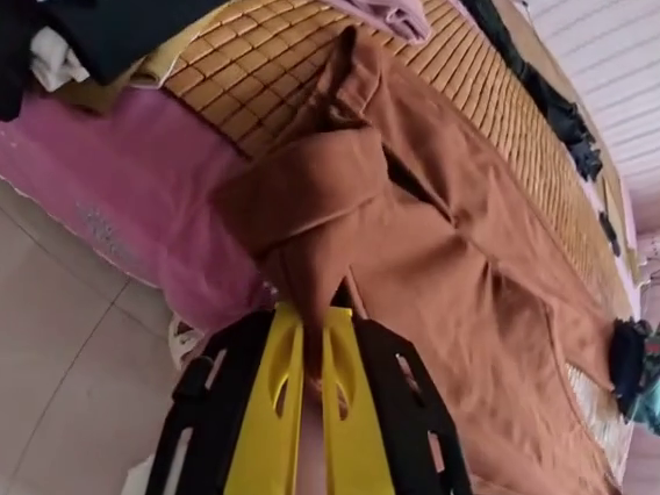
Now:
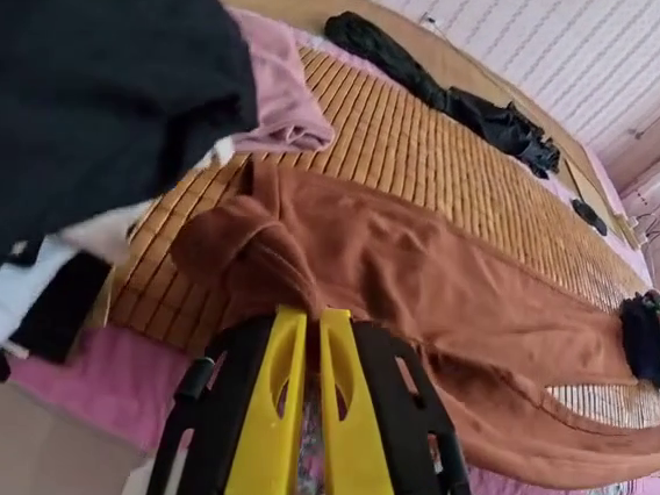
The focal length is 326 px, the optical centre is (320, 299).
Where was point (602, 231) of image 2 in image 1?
[616, 252]
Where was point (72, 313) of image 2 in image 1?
[152, 28]
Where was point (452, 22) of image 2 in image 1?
[544, 13]
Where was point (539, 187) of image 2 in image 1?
[578, 184]
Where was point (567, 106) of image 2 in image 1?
[620, 134]
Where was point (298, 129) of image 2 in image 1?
[400, 13]
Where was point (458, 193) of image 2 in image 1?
[516, 145]
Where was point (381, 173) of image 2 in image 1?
[458, 91]
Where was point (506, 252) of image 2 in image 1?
[543, 216]
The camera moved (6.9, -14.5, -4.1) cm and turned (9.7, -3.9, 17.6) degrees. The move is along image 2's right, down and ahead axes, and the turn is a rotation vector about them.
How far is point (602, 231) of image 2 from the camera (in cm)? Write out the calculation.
Match in image 1: (616, 252)
Lens distortion: too large to triangulate
Depth: about 116.3 cm
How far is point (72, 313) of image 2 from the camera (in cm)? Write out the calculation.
Match in image 1: (152, 28)
Lens distortion: too large to triangulate
Depth: about 26.5 cm
